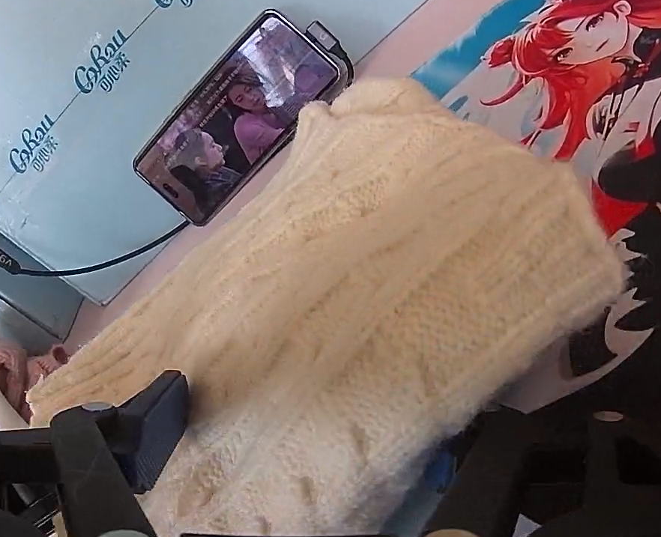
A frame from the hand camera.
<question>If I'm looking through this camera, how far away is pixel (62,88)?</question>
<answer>approx. 373 millimetres</answer>
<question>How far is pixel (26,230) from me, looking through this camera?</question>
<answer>approx. 423 millimetres</answer>
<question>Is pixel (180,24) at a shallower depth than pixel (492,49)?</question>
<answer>no</answer>
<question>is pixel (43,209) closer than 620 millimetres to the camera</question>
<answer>yes</answer>
